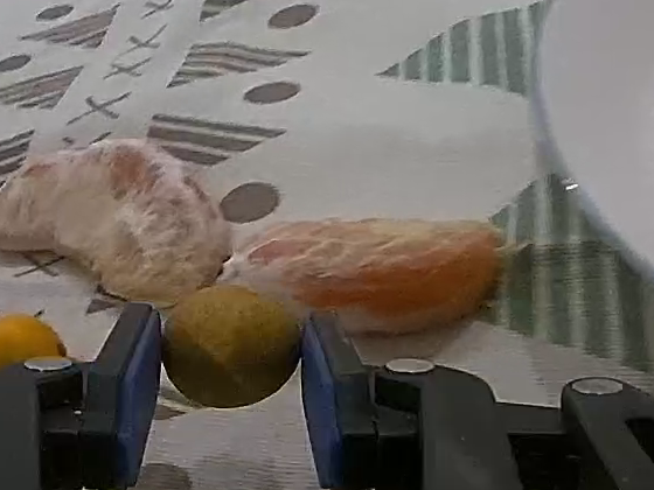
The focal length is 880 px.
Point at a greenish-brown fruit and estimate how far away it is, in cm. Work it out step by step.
Position in the image: (234, 345)
Endpoints: (231, 286), (231, 407)
Size in pixels = 407 - 286 = 121 px
True size ~ 1.9 cm
Distance from the camera = focal length * true size / size in pixels = 880 * 1.9 / 121 = 13.8 cm
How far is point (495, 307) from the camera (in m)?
0.191
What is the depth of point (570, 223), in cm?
20.1
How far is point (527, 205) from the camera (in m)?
0.211
